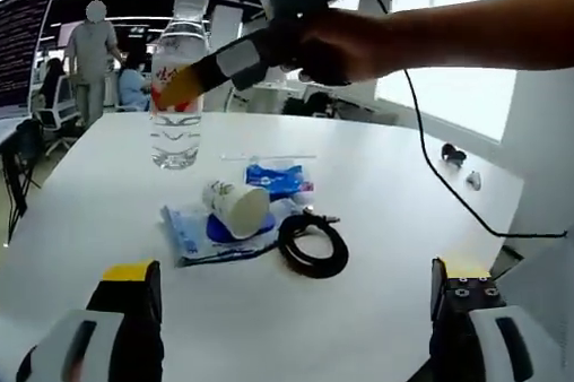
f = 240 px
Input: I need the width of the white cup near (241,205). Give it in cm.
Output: about 6.2 cm
